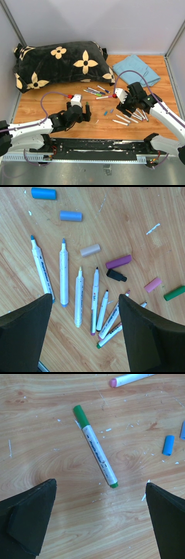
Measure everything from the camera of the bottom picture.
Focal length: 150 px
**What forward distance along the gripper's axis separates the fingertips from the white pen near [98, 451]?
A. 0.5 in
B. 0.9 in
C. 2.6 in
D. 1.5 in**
C

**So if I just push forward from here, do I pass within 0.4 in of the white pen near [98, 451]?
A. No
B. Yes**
A

